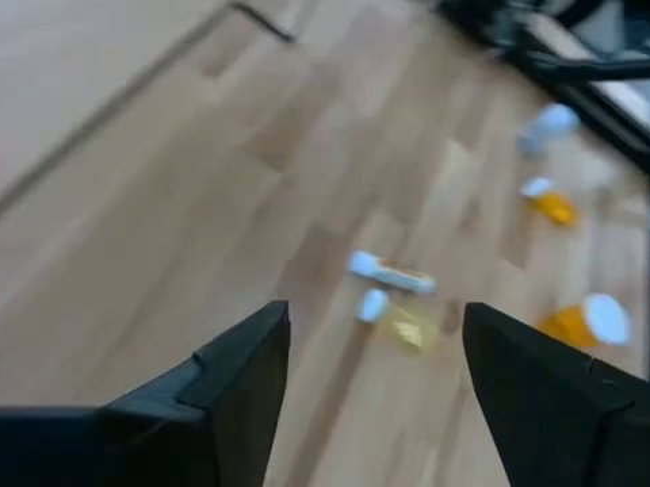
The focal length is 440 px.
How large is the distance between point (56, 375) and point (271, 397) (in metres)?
0.23

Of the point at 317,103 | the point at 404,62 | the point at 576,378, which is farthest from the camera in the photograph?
the point at 404,62

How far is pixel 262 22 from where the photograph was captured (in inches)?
17.21

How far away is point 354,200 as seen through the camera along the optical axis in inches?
15.65

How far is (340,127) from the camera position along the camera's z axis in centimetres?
42.5

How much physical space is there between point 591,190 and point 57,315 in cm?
59.7

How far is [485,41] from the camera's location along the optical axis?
0.57m

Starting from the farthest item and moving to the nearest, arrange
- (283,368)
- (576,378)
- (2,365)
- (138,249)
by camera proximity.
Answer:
(138,249) > (2,365) > (283,368) > (576,378)

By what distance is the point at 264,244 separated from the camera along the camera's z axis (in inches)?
13.64

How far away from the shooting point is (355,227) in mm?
387

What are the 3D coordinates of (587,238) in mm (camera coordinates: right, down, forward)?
(317, -6, 514)

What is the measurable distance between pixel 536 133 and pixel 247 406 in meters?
0.54

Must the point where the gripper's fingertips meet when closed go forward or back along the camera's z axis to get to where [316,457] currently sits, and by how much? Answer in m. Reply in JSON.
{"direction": "forward", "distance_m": 0.192}

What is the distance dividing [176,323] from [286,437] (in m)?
0.11

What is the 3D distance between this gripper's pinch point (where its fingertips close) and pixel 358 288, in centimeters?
25.6

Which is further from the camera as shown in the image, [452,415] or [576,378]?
[452,415]

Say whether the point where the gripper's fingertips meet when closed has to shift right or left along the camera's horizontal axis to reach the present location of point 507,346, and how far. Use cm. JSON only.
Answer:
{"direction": "right", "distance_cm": 1.9}

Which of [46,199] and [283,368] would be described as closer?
[283,368]

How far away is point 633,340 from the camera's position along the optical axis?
0.48 metres

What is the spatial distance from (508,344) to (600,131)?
67.1 centimetres

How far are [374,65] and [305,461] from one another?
0.40 meters

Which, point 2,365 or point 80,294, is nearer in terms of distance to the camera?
point 2,365

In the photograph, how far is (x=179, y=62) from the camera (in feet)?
1.25

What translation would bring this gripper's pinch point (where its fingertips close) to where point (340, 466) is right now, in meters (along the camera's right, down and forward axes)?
(-0.004, 0.137, 0.197)

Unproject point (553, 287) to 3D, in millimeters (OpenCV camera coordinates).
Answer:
(245, 47, 458)

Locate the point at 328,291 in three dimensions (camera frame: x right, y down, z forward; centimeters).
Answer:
(0.3, 3.9, 35.3)

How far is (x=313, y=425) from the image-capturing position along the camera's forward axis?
309 millimetres
